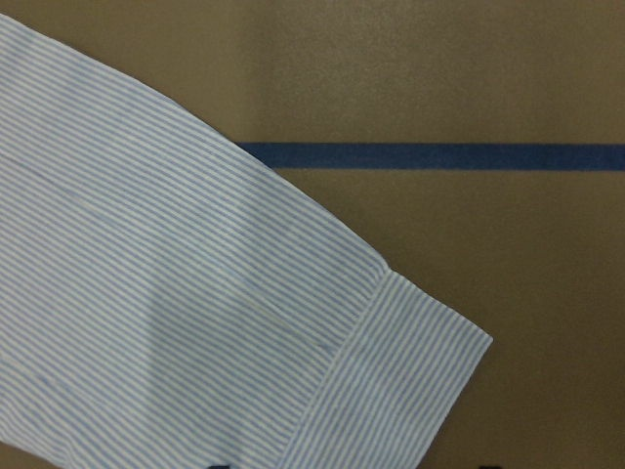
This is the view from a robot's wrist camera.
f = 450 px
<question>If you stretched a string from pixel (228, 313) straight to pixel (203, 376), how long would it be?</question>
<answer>2.5 centimetres</answer>
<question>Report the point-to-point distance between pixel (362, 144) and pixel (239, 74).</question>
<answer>5.5 centimetres</answer>
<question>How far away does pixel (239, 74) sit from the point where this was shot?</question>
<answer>17.5 centimetres</answer>
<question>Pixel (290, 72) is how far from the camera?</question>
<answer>17.3 centimetres</answer>
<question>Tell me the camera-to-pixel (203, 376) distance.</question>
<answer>16.5 centimetres</answer>
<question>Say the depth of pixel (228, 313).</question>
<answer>16.5 centimetres</answer>
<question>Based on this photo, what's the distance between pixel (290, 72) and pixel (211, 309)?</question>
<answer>9.4 centimetres</answer>
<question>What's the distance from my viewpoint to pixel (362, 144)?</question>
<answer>16.9 centimetres</answer>
